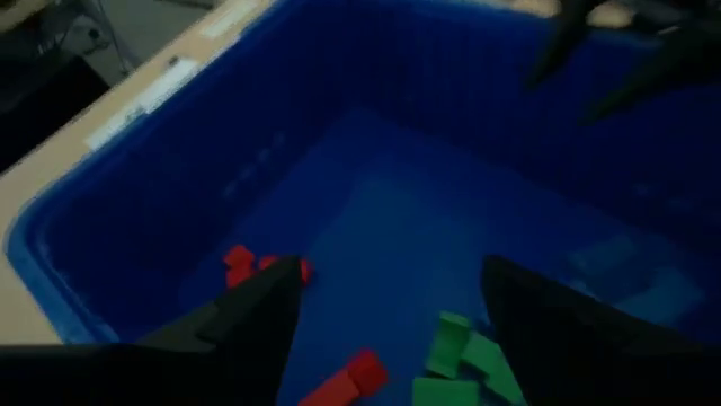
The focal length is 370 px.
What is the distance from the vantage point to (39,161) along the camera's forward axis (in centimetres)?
80.1

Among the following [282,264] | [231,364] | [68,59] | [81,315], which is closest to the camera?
[231,364]

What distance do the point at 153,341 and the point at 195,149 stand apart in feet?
1.252

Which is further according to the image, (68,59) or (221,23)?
(68,59)

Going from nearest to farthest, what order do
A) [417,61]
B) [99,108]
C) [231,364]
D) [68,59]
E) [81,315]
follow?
[231,364], [81,315], [417,61], [99,108], [68,59]

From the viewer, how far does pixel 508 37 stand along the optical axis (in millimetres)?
339

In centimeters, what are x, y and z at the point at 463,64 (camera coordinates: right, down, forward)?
(11.0, -15.4, 39.6)

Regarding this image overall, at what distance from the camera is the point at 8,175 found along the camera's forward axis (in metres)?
0.802

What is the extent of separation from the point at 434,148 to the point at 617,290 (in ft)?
0.898

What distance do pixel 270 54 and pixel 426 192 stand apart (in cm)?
25.5

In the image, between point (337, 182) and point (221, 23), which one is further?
point (221, 23)

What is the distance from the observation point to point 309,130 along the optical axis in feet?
1.749

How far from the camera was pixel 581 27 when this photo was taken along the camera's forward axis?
10.50 inches

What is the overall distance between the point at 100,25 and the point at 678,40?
2.502 m

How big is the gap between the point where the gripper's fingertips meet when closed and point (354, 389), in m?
0.300

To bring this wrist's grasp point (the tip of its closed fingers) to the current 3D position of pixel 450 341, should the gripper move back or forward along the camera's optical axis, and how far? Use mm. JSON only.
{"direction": "forward", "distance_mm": 260}

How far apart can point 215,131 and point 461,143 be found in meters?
0.311

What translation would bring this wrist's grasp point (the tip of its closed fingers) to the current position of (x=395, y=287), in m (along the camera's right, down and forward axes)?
(0.028, 0.076, 0.319)

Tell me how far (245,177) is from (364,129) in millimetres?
194

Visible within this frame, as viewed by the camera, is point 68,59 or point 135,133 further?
point 68,59

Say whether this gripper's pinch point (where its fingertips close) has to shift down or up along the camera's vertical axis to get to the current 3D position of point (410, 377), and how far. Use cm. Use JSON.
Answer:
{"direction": "down", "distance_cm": 15.7}

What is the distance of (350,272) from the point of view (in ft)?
1.469

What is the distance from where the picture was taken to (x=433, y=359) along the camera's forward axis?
364 mm

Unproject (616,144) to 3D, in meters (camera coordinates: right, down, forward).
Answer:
(0.243, -0.059, 0.345)

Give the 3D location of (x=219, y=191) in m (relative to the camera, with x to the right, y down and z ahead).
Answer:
(-0.180, -0.019, 0.454)

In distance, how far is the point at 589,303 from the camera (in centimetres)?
7.3

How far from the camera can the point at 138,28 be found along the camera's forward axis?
262.8 centimetres
